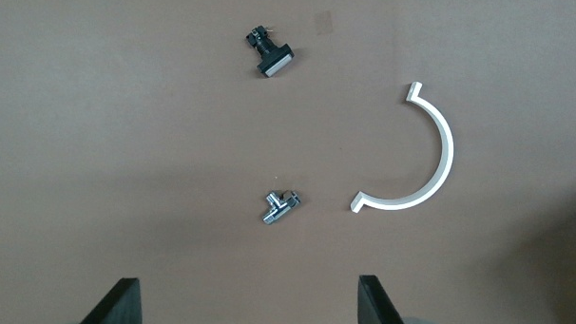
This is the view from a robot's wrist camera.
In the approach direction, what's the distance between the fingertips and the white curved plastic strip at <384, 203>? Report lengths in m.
0.341

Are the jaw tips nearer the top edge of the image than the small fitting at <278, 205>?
no

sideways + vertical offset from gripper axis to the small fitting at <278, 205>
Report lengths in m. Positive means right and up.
(0.015, -0.052)

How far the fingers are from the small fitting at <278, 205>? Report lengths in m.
0.351

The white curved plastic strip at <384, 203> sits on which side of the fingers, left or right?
right

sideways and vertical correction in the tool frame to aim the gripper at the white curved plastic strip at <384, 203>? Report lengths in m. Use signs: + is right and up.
(0.161, -0.048)

